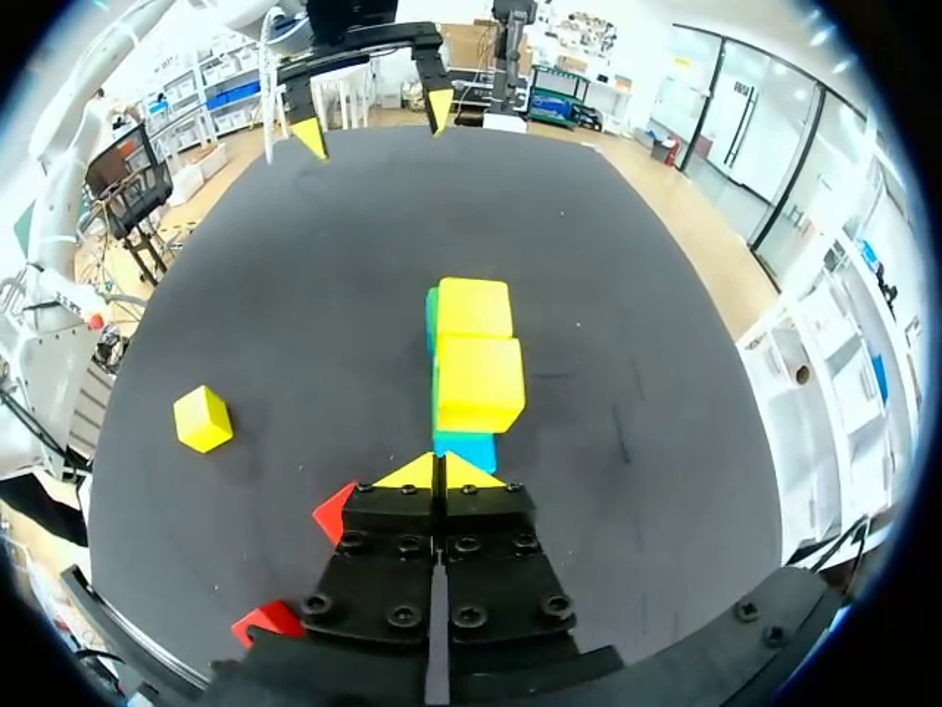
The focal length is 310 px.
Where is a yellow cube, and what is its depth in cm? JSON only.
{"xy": [482, 398], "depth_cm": 10.8}
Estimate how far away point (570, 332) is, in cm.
23.6
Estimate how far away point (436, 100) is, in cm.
18.5
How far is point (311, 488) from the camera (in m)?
0.161
